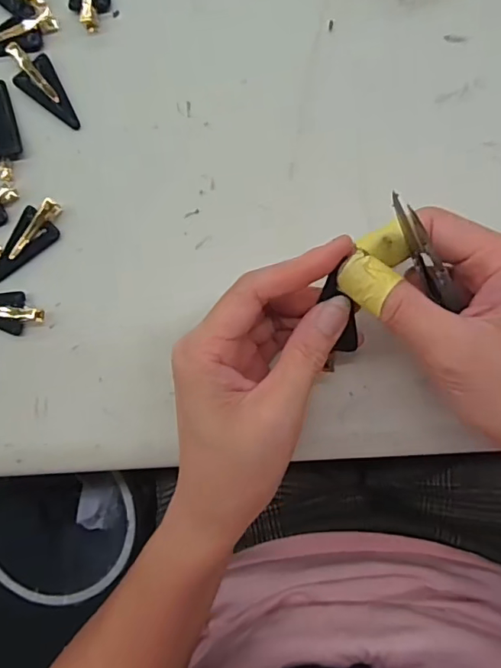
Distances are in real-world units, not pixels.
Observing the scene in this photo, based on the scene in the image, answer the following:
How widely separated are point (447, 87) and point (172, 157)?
0.159m

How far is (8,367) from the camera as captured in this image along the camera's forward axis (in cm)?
30.9

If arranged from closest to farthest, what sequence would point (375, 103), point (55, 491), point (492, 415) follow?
point (492, 415) < point (375, 103) < point (55, 491)

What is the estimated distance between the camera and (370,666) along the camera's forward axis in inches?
12.34

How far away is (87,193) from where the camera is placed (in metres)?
0.311

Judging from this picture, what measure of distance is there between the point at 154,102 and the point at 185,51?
0.036 m

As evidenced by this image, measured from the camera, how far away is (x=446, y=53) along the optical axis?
0.294 m

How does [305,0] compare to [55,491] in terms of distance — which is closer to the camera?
[305,0]

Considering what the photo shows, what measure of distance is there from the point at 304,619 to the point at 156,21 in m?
0.394

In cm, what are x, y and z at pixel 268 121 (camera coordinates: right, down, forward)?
(1.0, -12.4, 30.4)

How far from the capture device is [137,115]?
0.310 m

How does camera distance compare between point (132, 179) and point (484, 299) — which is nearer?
point (484, 299)

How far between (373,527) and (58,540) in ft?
2.353

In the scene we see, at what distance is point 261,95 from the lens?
1.005 ft

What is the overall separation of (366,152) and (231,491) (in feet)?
0.642

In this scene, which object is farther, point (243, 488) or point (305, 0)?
point (305, 0)

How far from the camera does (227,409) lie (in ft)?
0.749

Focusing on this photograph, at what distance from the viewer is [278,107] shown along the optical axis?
304 mm

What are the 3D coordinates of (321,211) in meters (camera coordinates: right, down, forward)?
(0.040, -0.069, 0.293)

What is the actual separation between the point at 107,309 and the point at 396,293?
171 millimetres

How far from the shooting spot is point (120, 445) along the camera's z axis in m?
0.300

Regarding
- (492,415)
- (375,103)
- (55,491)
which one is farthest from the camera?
(55,491)

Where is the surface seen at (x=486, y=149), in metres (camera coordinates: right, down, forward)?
(0.130, -0.101, 0.291)
